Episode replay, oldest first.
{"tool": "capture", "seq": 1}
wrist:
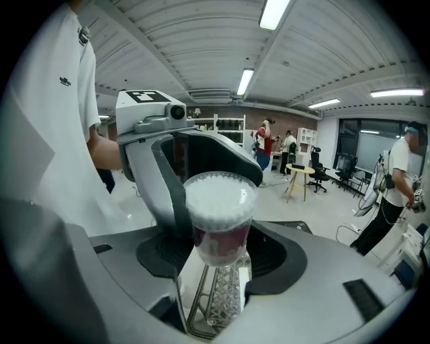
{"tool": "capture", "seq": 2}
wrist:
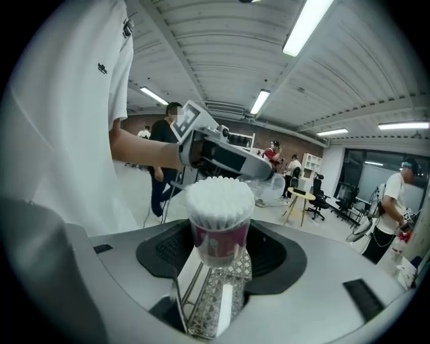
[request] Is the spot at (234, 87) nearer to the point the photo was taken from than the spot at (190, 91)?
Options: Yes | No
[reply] Yes
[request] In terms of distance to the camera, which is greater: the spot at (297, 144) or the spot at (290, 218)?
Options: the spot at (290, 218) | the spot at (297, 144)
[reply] the spot at (297, 144)
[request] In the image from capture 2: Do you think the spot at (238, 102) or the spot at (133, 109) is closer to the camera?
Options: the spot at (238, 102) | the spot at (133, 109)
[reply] the spot at (238, 102)
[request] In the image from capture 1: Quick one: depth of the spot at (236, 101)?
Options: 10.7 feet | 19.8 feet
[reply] 10.7 feet
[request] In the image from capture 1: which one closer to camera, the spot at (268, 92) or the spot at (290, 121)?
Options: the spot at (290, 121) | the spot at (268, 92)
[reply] the spot at (268, 92)
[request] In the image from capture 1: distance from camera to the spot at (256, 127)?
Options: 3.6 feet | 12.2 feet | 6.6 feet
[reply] 12.2 feet
